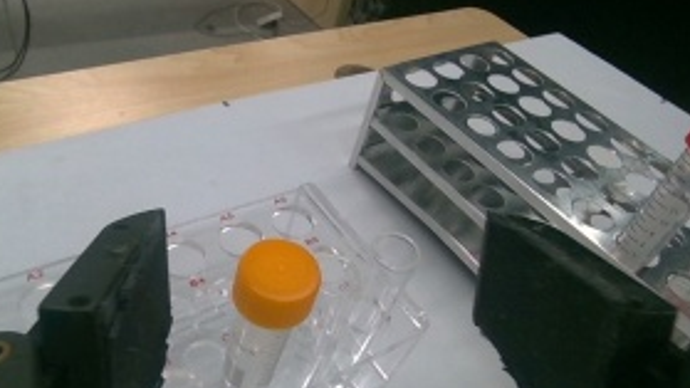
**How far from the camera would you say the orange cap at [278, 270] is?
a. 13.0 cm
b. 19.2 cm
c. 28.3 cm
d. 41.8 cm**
a

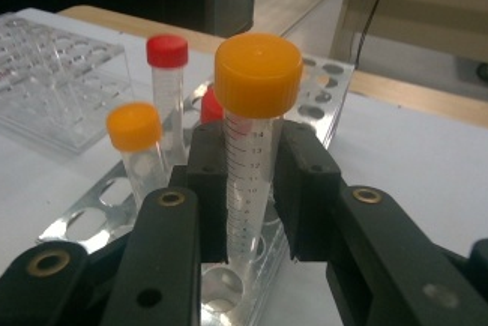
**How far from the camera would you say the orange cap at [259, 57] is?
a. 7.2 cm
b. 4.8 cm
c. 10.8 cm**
a

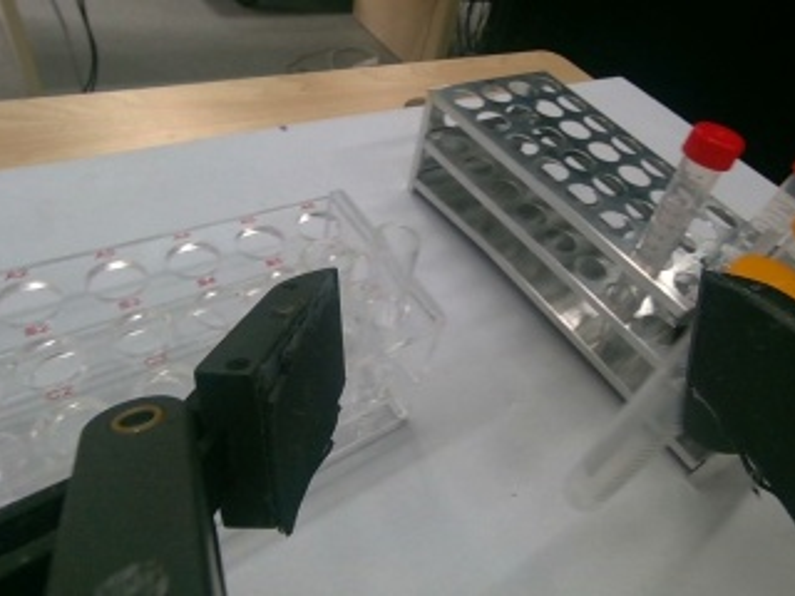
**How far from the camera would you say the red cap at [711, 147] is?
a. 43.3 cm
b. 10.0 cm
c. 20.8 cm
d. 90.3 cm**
c

